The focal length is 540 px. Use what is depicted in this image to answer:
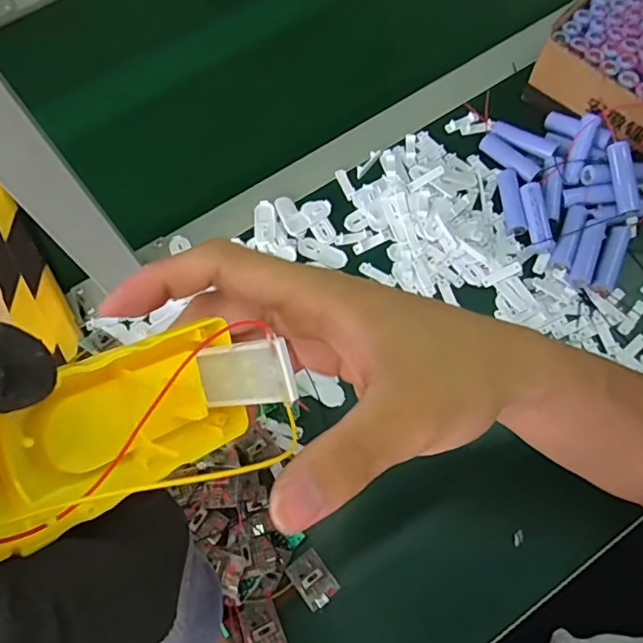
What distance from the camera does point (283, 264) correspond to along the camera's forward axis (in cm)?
19.4

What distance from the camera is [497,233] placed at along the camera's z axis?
0.50m

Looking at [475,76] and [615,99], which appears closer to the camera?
[615,99]

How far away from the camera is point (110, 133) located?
0.71 meters

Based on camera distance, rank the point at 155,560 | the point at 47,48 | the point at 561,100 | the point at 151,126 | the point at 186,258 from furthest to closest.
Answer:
the point at 151,126
the point at 47,48
the point at 561,100
the point at 186,258
the point at 155,560

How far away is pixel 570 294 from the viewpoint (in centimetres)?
46.9

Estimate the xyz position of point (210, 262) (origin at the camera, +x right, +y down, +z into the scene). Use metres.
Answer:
(-0.039, -0.021, 0.188)

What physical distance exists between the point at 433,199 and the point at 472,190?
0.04m

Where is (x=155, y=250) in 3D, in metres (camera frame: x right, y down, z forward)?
(-0.159, -0.068, 0.513)

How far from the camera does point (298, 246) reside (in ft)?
1.66

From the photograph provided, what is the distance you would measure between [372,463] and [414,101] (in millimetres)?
508

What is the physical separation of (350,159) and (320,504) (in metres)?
0.45

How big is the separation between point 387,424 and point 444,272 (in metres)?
0.34

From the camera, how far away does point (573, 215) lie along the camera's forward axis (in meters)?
0.49

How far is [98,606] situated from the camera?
0.419ft

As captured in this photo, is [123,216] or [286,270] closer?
[286,270]

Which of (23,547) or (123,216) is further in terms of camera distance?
(123,216)

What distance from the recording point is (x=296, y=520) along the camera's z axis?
146 millimetres

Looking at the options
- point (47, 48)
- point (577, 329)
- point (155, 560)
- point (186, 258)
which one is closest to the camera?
point (155, 560)

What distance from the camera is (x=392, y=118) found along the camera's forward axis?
0.57m

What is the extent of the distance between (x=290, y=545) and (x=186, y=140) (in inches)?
22.91

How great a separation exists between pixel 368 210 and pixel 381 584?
44.9 cm

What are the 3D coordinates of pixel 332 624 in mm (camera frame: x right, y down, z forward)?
(14, 363, 644)
